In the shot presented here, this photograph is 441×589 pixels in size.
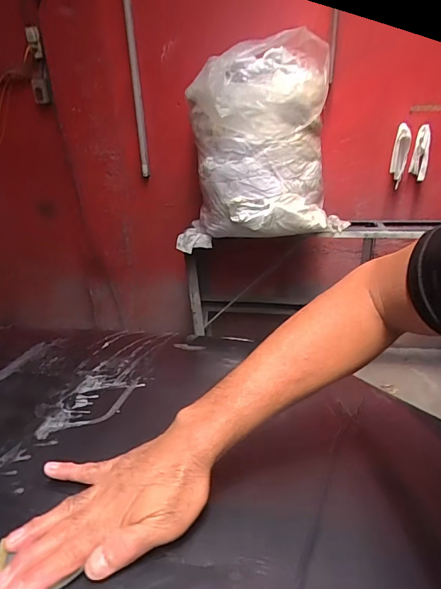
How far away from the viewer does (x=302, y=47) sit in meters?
1.37

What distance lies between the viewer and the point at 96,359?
728mm

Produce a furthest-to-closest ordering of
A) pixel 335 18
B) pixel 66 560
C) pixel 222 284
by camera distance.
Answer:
pixel 222 284 → pixel 335 18 → pixel 66 560

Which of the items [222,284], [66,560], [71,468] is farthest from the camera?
[222,284]

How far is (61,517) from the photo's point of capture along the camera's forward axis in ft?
1.22

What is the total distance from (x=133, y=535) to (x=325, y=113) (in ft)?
4.76

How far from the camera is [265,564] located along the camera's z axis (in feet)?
1.16

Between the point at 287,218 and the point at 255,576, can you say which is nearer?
the point at 255,576

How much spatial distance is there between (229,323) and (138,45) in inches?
67.05

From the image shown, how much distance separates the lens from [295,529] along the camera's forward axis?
15.57 inches

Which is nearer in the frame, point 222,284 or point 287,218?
point 287,218

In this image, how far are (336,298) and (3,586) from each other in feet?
1.22

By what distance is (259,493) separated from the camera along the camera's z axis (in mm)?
426

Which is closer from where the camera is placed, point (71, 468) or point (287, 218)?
point (71, 468)

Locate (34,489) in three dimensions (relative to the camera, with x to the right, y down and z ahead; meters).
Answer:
(-0.192, 0.201, 0.426)

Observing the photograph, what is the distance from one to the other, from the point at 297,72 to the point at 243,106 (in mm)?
203

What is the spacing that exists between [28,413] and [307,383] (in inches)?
15.23

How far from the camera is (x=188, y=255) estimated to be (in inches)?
71.09

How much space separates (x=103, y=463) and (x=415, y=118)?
1801mm

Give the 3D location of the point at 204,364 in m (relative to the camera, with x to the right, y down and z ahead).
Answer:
(-0.036, 0.159, 0.937)

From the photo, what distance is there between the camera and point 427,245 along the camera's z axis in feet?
1.10

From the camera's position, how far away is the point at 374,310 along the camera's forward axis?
15.28 inches

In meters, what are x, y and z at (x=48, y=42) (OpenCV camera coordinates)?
(-0.794, -1.164, 1.901)
